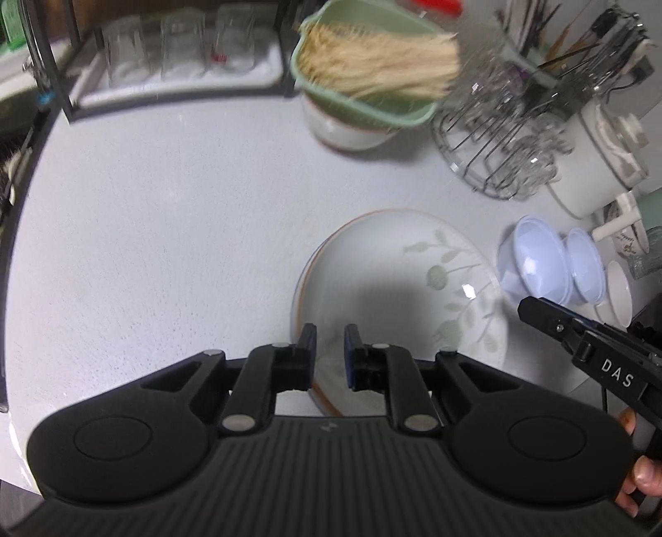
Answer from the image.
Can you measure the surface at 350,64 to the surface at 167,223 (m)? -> around 0.218 metres
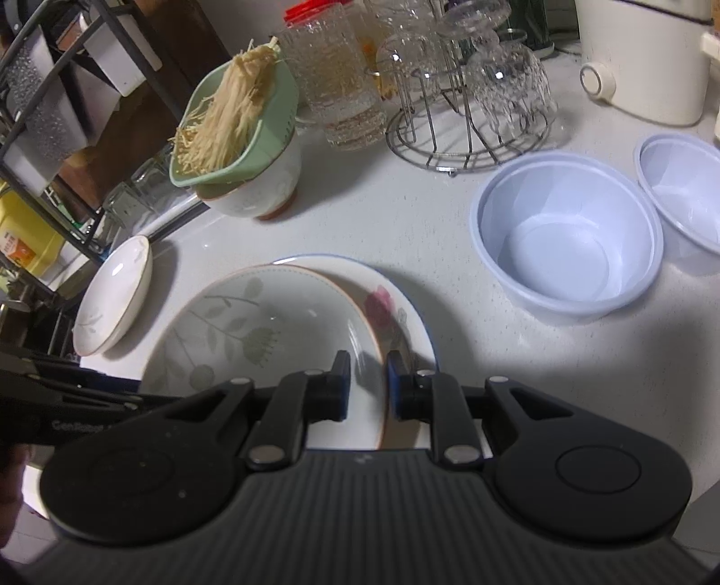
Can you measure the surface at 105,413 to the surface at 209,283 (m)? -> around 0.221 metres
